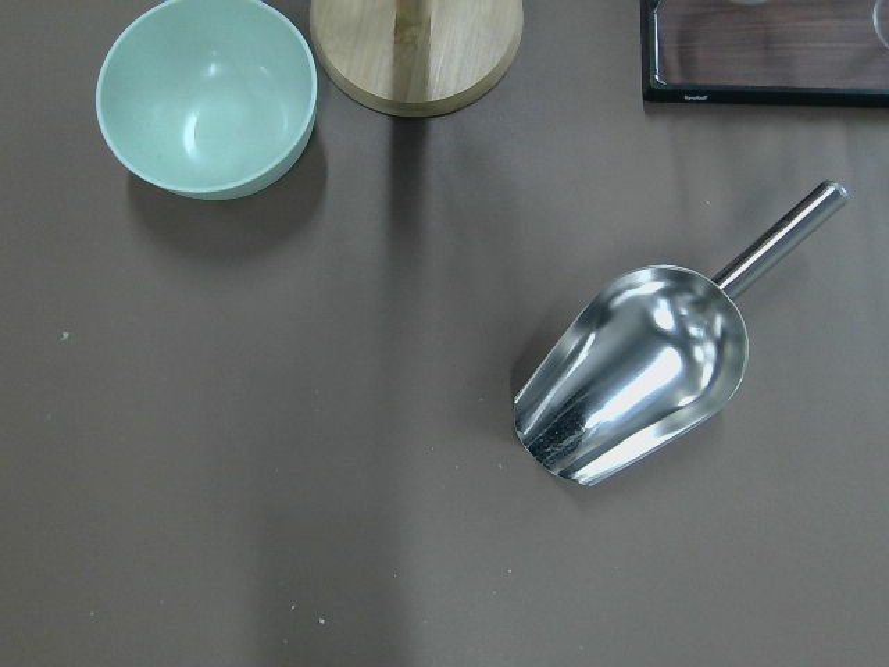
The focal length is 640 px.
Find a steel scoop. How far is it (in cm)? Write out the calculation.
Location: (639, 368)
Edges: (652, 265), (731, 398)
Size in the image = sqrt((731 - 652)**2 + (398 - 265)**2) = 155 px
Actual size ~ 9.1 cm
Depth = focal length * actual size / size in the image = 640 * 9.1 / 155 = 37.6 cm
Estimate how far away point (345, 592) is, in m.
0.394
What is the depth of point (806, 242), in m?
0.434
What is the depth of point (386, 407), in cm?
41.4
